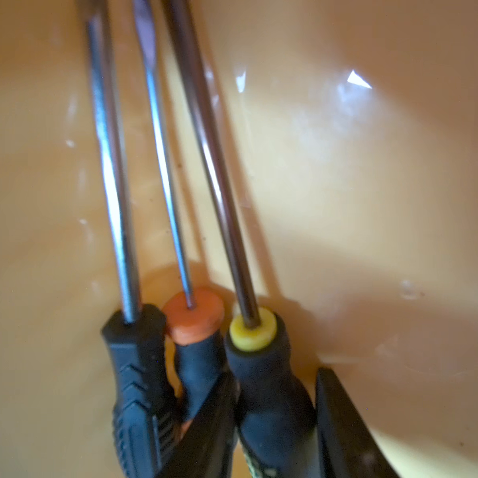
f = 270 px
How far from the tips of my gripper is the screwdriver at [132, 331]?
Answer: 2 inches.
